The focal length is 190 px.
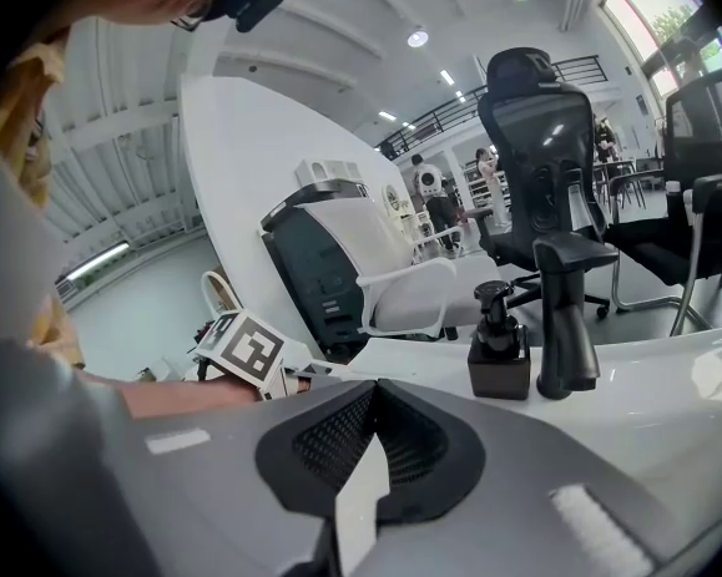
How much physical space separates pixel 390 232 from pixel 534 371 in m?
0.786

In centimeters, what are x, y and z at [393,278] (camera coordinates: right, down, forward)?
(8.6, -2.7, 49.5)

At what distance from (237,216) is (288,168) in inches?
64.23

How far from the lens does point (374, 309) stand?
0.666m

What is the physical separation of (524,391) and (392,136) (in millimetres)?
7130

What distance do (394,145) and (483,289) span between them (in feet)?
23.116

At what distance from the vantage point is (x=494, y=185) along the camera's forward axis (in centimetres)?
264.7

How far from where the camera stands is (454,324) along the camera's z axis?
0.469m

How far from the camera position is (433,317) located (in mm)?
517

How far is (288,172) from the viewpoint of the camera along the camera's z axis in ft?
6.850

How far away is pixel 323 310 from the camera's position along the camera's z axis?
1.072 meters

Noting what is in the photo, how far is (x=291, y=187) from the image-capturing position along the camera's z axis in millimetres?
2124

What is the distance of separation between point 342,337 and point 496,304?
0.998 meters

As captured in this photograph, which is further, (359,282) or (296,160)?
(296,160)

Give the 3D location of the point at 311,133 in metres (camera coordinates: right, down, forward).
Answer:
(-0.795, -2.346, 2.358)

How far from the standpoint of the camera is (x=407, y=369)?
301 millimetres

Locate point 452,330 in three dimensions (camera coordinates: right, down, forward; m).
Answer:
(0.404, 0.191, 0.769)

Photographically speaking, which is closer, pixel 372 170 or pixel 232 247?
pixel 232 247

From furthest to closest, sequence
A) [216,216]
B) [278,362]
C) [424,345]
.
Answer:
[216,216]
[424,345]
[278,362]

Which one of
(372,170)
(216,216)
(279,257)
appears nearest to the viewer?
(216,216)

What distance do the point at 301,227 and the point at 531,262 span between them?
1033mm

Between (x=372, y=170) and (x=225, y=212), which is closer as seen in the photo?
(x=225, y=212)

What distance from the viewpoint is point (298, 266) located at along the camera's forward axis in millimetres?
1036
